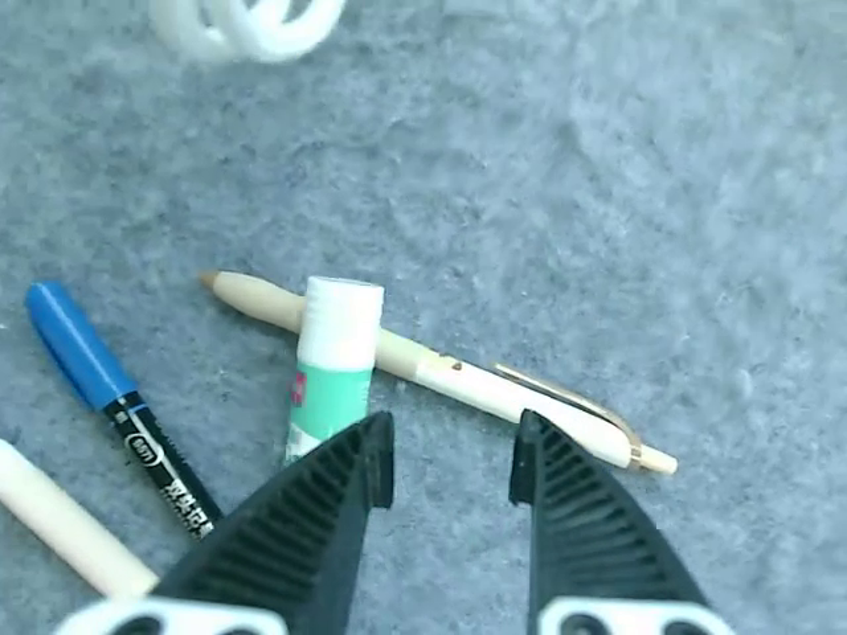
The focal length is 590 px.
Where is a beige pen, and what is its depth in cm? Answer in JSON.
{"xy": [504, 397], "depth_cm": 16.5}
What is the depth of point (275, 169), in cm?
17.8
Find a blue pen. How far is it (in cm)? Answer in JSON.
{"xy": [81, 353], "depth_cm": 16.5}
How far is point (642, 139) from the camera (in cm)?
17.8
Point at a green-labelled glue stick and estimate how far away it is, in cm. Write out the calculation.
Pixel: (342, 314)
Edge pixels: (297, 368), (369, 379)
Apparent size = √((369 − 297)² + (379 − 368)²) = 73 px
Actual size ≈ 2.0 cm
Depth = focal length × actual size / apparent size = 590 × 2.0 / 73 = 16.2 cm
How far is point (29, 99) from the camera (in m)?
0.18
